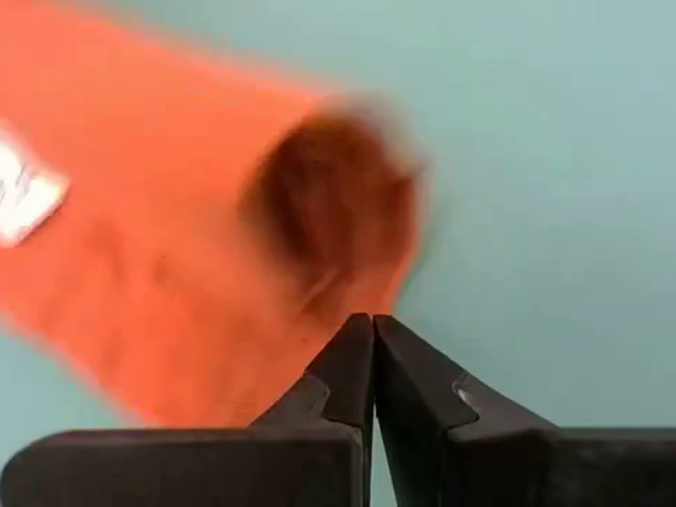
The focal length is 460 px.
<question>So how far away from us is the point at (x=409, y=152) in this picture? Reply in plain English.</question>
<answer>0.149 metres.</answer>
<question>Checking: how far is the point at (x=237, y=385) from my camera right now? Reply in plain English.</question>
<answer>0.126 metres, roughly.</answer>
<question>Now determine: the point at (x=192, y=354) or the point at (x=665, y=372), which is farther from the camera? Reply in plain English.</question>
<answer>The point at (x=192, y=354) lies farther out.</answer>
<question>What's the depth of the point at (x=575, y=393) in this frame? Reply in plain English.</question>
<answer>Somewhere near 0.115 metres.</answer>
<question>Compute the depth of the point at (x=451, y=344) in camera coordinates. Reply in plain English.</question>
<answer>The depth is 0.126 metres.</answer>
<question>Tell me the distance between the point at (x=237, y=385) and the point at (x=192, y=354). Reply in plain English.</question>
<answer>Approximately 0.018 metres.</answer>
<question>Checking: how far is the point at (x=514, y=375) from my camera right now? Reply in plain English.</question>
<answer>Maybe 0.119 metres.</answer>
